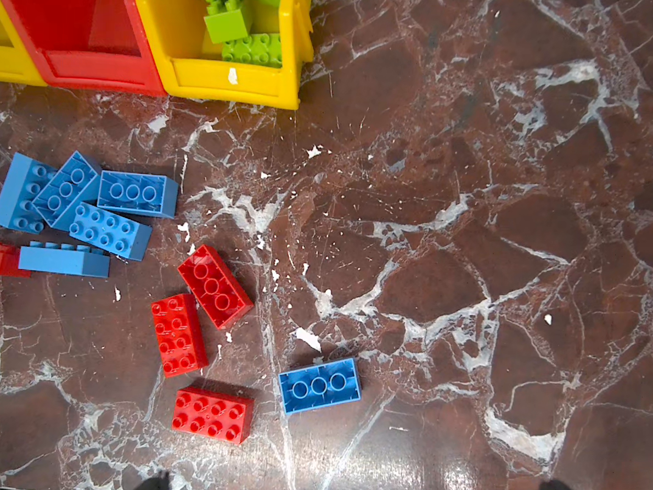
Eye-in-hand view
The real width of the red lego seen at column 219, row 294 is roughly 4 centimeters.
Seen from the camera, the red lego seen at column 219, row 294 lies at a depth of 32 centimeters.
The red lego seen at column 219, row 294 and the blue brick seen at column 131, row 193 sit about 12 centimeters from each other.
